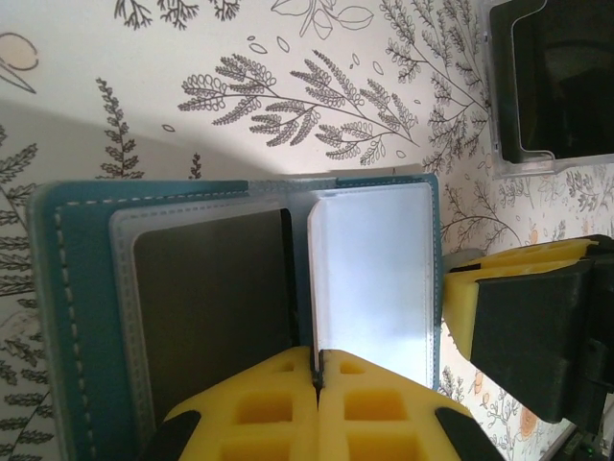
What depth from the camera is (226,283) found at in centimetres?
8.9

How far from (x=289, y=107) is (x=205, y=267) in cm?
6.6

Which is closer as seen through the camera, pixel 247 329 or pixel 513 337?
pixel 247 329

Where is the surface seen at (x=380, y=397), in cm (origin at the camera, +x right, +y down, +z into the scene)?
(1.3, 3.1, 7.0)

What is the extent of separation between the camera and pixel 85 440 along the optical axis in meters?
0.059

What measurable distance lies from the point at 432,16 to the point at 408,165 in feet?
0.237

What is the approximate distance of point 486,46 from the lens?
210mm

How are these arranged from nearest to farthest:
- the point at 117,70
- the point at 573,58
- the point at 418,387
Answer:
the point at 418,387
the point at 117,70
the point at 573,58

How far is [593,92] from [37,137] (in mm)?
235

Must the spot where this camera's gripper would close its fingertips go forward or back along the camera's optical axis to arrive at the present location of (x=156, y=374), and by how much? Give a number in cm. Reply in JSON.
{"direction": "back", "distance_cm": 2.3}

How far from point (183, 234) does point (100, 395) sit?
0.032 metres

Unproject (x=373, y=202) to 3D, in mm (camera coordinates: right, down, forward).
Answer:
(23, -10, 135)

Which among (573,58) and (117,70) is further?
(573,58)

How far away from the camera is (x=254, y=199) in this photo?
9.7 centimetres

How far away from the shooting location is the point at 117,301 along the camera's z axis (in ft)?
0.204

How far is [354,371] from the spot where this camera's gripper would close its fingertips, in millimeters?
18

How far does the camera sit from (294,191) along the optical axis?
0.112 m

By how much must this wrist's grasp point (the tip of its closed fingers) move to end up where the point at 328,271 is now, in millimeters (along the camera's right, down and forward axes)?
(4, -21, 30)

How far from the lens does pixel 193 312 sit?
0.080 m

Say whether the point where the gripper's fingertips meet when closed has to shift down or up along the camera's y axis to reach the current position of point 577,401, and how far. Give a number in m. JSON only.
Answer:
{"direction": "down", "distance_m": 0.027}

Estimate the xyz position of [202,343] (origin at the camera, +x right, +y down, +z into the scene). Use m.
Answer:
(-0.024, 0.025, 0.082)

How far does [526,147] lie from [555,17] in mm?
64

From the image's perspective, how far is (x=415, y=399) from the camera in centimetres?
6.6

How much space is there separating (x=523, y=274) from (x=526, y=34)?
0.439ft

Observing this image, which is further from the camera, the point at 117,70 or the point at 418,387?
the point at 117,70

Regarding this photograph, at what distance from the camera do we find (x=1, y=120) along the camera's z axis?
0.077m

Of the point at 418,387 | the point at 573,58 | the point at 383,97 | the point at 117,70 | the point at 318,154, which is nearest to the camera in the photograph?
the point at 418,387
